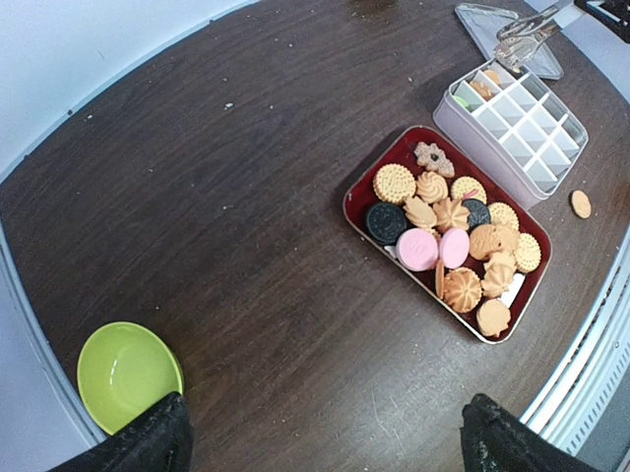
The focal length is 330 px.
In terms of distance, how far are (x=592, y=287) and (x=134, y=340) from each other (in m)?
0.573

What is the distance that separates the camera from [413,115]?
1.319ft

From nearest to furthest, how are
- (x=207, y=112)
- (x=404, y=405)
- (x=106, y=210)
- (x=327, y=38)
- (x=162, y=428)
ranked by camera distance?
(x=162, y=428) → (x=404, y=405) → (x=106, y=210) → (x=207, y=112) → (x=327, y=38)

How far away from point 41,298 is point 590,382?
718mm

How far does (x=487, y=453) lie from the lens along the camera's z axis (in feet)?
0.245

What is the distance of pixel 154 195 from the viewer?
1.138ft

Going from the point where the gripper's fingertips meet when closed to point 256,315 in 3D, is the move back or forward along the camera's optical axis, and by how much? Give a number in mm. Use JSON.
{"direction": "forward", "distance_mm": 229}

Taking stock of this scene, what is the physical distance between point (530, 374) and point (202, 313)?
0.381m

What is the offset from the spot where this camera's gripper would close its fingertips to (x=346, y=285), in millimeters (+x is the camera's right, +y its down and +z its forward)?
(22, -13, 245)

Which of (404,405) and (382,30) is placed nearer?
(404,405)

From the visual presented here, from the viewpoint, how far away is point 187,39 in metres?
0.415

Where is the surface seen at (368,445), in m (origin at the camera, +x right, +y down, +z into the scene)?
(0.046, 0.204, 0.295)

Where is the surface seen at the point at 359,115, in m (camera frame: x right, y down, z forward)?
(0.045, -0.165, 0.394)

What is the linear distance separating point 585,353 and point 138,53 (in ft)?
2.568

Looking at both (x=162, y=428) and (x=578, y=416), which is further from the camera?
(x=578, y=416)

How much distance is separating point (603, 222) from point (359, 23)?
50.1 centimetres

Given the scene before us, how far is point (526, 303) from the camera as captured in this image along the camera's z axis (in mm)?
328

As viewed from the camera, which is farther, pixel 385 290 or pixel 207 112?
pixel 207 112

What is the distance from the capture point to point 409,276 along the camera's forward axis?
34.5 centimetres

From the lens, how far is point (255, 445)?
287mm

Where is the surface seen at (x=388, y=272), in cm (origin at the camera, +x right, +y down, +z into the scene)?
(6.8, 2.8, 34.4)

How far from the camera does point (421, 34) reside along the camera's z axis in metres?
0.452

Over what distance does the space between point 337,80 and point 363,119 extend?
7.3 centimetres

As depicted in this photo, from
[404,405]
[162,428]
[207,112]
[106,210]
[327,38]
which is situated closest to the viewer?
[162,428]

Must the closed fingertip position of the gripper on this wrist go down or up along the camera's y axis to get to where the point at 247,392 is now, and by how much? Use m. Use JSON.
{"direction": "down", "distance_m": 0.092}

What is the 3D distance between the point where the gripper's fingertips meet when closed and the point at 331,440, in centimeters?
24.7

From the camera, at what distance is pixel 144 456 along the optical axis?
0.210ft
